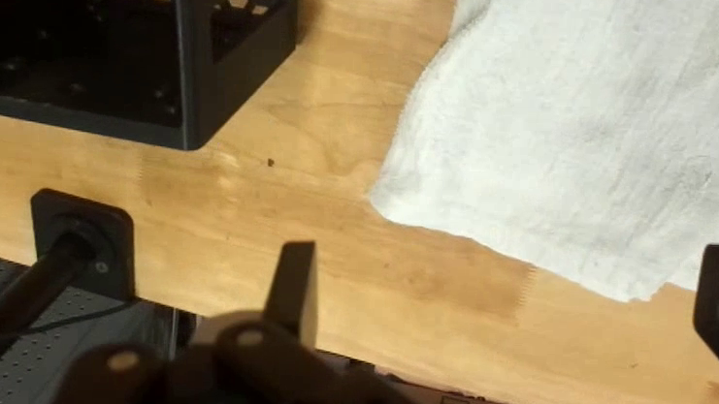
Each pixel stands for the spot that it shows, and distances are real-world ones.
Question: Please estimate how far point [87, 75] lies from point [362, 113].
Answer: 158 millimeters

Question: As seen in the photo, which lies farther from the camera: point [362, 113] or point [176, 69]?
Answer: point [362, 113]

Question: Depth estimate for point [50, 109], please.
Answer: 304 millimeters

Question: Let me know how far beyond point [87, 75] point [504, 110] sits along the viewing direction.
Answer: 56 millimeters

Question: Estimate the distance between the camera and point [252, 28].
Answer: 340 millimeters

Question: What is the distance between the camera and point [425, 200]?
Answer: 424 millimeters

